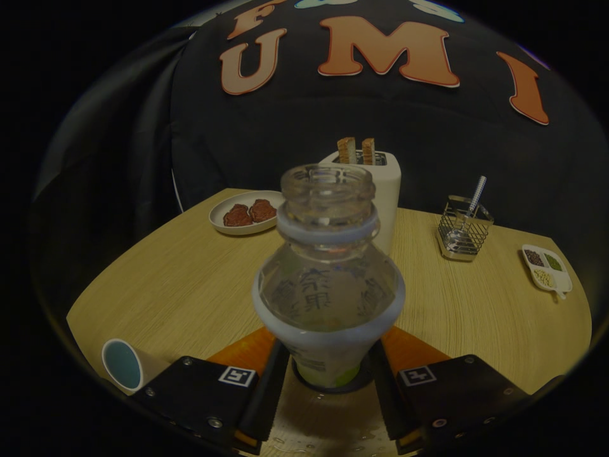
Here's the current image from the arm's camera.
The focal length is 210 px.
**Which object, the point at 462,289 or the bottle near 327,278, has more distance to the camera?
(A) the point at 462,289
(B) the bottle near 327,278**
A

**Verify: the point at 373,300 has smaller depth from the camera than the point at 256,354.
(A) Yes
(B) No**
A

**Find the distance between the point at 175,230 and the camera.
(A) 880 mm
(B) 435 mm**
B

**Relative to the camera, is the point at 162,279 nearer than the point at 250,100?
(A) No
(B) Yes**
B

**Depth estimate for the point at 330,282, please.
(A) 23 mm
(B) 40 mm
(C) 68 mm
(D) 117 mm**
C

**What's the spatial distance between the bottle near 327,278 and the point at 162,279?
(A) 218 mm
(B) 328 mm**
B

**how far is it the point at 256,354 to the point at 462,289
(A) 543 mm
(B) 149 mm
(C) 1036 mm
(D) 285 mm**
D

